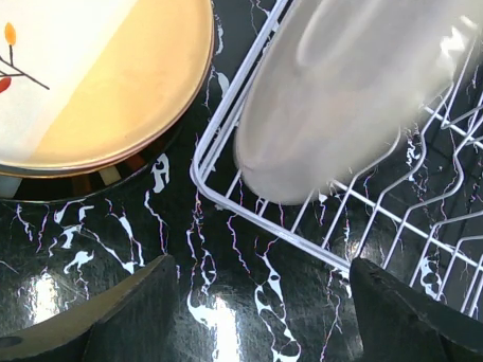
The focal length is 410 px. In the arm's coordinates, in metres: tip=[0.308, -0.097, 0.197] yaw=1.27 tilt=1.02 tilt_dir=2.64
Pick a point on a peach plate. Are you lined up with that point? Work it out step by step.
Peach plate: at (91, 73)
Spot straight below the gripper: (190, 264)
Error right in the image ≈ -0.077 m
Error up in the image ≈ 0.119 m
Image right, in the arm's axes = (cos(yaw), sin(yaw)) = (cos(1.27), sin(1.27)) = (0.296, 0.955)
Image up, in the arm's axes = (-sin(yaw), cos(yaw)) = (-0.955, 0.296)
Move = error right × image right + error up × image up = -0.077 × (0.296, 0.955) + 0.119 × (-0.955, 0.296) = (-0.136, -0.038) m
Goal = tip + move = (0.308, -0.097) + (-0.136, -0.038) = (0.172, -0.135) m
Distance to move = √((-0.136)² + (-0.038)²) = 0.141 m
Lined up (within 0.02 m)? 0.141 ≥ 0.02, so no
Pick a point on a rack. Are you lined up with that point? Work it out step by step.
Rack: at (482, 204)
Spot straight below the gripper: (190, 264)
Error right in the image ≈ 0.295 m
Error up in the image ≈ 0.065 m
Image right, in the arm's axes = (cos(yaw), sin(yaw)) = (cos(1.27), sin(1.27)) = (0.296, 0.955)
Image up, in the arm's axes = (-sin(yaw), cos(yaw)) = (-0.955, 0.296)
Move = error right × image right + error up × image up = 0.295 × (0.296, 0.955) + 0.065 × (-0.955, 0.296) = (0.025, 0.301) m
Goal = tip + move = (0.308, -0.097) + (0.025, 0.301) = (0.333, 0.204) m
Distance to move = √(0.025² + 0.301²) = 0.302 m
Lined up (within 0.02 m)? 0.302 ≥ 0.02, so no
